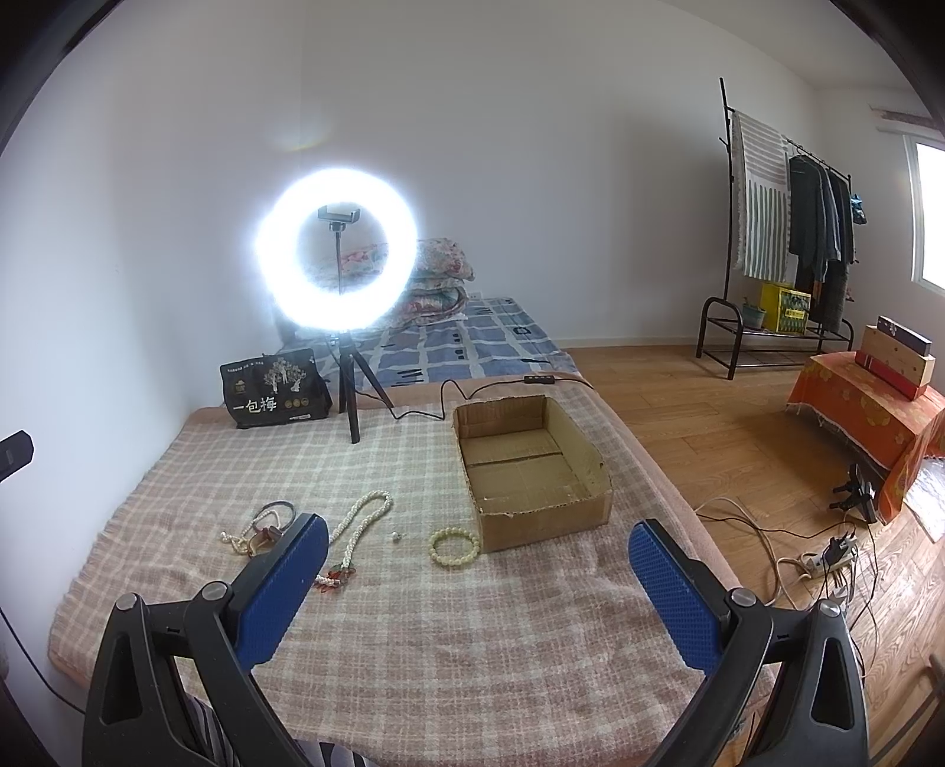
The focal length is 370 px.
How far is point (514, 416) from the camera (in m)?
0.621
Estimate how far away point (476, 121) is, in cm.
138.9
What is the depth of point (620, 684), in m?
0.246
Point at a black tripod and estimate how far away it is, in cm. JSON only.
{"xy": [349, 355], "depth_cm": 64.4}
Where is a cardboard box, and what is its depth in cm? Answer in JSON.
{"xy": [536, 478], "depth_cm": 52.0}
